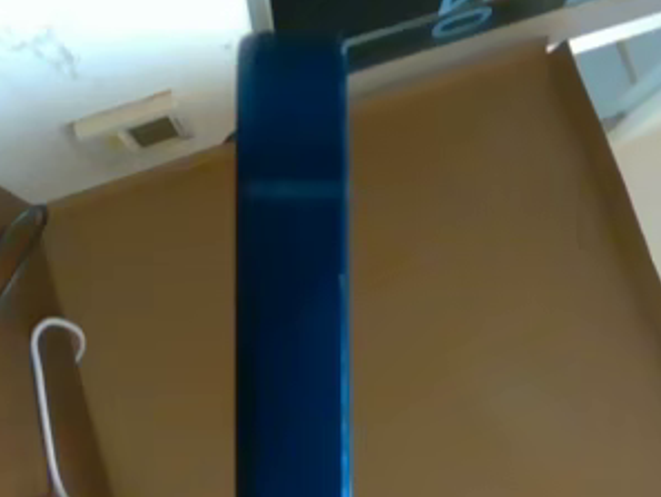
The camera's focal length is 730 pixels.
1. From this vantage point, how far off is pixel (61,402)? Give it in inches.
It's 34.8 in away.
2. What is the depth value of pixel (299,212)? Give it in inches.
It's 2.7 in away.
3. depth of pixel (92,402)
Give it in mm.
The depth is 979 mm.
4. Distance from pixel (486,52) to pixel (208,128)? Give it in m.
Roughly 0.412 m.
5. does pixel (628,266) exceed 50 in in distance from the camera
No
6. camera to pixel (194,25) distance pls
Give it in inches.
Roughly 27.3 in.
